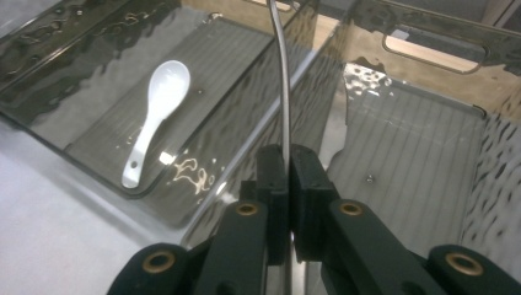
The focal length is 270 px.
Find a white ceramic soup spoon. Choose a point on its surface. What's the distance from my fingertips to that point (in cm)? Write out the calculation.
Where the fingertips would meet: at (281, 163), depth ≈ 11.2 cm
White ceramic soup spoon: at (152, 116), depth ≈ 25.4 cm
Ahead = object depth − fingertip depth = 25.4 − 11.2 = 14.2 cm
Right of the fingertips ≈ -11.1 cm
Down from the fingertips ≈ -3.7 cm
Total distance = √(ahead² + right² + down²) = √(14.2² + (-11.1)² + (-3.7)²) = 18.4 cm
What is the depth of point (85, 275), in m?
0.199
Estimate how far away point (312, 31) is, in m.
0.294
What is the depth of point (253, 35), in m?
0.336
